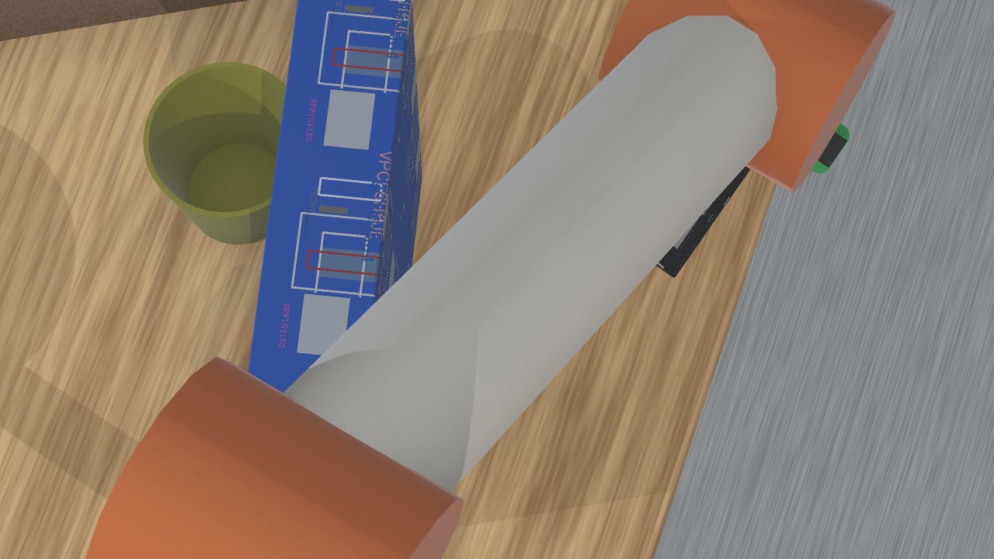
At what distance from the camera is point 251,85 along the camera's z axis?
5.005 ft

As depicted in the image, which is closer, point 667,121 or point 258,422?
point 258,422

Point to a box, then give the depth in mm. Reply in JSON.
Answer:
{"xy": [338, 181], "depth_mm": 1295}

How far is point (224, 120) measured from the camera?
156.3cm

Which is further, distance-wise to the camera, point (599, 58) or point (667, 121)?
point (599, 58)

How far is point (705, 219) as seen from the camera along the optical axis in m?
1.40

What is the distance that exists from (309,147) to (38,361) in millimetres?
326

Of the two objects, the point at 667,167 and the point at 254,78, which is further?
the point at 254,78

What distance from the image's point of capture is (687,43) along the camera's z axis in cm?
103.5

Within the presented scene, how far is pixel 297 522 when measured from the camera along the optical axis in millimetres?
824

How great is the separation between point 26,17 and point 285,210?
0.36 m

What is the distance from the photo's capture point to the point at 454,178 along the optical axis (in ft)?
5.21

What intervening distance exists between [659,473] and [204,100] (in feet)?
1.10

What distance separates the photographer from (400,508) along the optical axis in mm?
832

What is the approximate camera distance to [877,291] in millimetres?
2354

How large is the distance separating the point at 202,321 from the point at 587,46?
11.12 inches

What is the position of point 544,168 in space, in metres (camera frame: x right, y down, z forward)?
(0.017, -0.040, 0.972)

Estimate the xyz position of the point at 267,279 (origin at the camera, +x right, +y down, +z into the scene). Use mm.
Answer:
(-109, 0, 1280)
